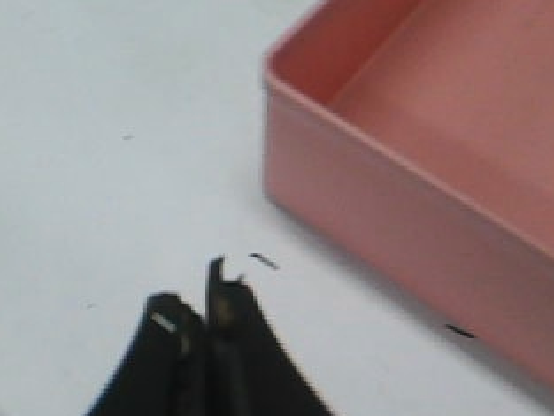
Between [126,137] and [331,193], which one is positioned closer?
[331,193]

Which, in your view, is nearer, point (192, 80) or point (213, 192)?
point (213, 192)

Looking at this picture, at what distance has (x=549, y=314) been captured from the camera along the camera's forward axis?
1.220ft

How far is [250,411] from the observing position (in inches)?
3.32

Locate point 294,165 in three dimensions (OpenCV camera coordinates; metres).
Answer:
(0.008, -0.020, 0.408)

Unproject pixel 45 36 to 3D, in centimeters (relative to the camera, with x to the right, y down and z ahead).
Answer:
(-13.5, -10.0, 49.3)

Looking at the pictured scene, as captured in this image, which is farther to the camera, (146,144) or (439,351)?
(146,144)

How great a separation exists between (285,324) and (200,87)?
0.146 metres

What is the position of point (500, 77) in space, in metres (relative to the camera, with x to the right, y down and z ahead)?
(0.126, -0.075, 0.509)

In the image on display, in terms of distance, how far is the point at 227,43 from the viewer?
50.6cm

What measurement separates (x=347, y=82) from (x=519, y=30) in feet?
0.373

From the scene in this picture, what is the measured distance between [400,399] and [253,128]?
0.159 m

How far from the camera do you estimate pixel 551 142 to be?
0.490m

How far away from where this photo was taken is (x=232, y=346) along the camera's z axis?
96mm

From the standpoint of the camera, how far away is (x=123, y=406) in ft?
0.278

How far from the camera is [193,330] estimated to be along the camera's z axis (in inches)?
3.95

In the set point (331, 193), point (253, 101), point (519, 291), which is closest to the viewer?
point (519, 291)

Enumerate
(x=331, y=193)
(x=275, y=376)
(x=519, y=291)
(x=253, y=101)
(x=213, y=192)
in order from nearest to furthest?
(x=275, y=376)
(x=519, y=291)
(x=331, y=193)
(x=213, y=192)
(x=253, y=101)

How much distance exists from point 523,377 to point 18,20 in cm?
33.0

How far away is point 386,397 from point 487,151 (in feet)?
0.490

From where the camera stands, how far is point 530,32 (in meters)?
0.528

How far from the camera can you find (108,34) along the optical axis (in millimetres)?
499

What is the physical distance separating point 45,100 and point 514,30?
27.8 centimetres
